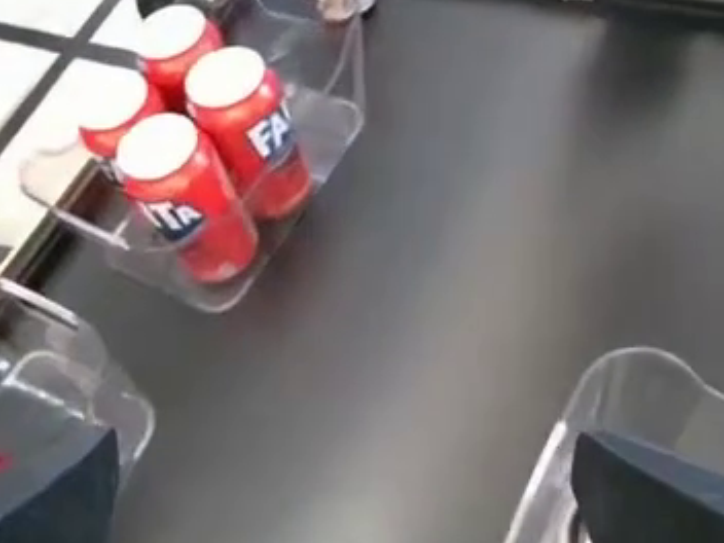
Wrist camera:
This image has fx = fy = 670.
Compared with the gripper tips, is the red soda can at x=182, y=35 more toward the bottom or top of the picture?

Top

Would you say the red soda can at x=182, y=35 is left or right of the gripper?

Left

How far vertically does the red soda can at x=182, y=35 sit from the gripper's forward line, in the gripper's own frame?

Up: 10.3 centimetres

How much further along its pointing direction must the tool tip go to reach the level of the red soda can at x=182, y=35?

42.9 centimetres

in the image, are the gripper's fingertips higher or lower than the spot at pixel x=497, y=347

Lower

